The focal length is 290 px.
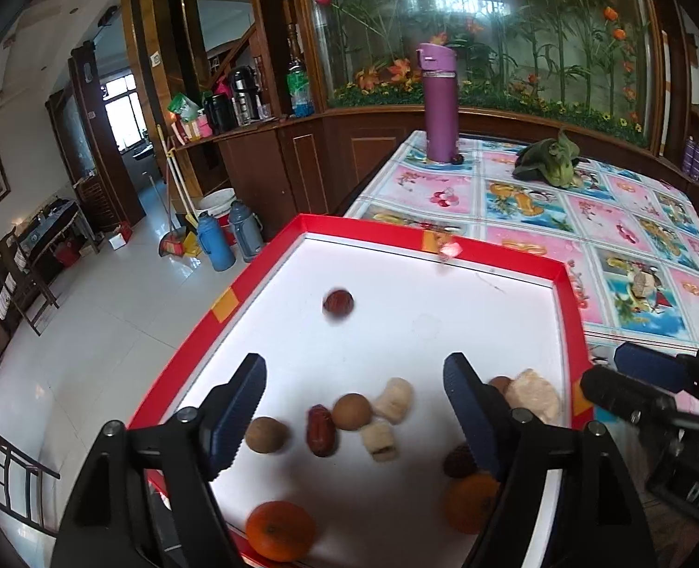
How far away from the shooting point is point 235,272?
1.549 meters

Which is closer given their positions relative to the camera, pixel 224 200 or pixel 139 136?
pixel 224 200

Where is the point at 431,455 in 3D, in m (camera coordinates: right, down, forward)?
(0.044, 0.093, 0.131)

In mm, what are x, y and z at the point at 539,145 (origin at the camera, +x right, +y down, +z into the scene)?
(279, -204, 316)

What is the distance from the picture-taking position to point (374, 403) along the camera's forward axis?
14.5cm

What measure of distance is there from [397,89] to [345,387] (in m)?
1.337

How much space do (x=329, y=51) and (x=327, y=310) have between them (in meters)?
1.424

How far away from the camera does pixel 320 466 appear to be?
13.2 centimetres

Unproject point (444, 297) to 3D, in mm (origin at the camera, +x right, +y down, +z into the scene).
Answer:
(75, 11, 217)

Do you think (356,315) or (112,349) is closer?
(356,315)

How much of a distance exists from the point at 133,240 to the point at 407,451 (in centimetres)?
309.7

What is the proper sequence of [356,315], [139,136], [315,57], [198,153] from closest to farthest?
[356,315], [315,57], [198,153], [139,136]

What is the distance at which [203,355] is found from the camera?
0.608ft

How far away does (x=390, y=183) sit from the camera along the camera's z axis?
1.267ft

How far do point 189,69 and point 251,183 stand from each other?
1039mm

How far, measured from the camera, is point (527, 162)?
35.5 centimetres

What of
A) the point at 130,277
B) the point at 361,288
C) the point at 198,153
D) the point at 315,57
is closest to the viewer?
the point at 361,288

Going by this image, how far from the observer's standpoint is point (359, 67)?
3.530 feet

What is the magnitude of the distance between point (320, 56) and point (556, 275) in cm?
142.1

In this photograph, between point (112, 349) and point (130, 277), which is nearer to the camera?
point (112, 349)

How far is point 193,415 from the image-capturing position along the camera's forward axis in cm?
6.8

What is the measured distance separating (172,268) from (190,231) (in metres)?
0.338

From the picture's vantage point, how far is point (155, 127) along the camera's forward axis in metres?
1.405
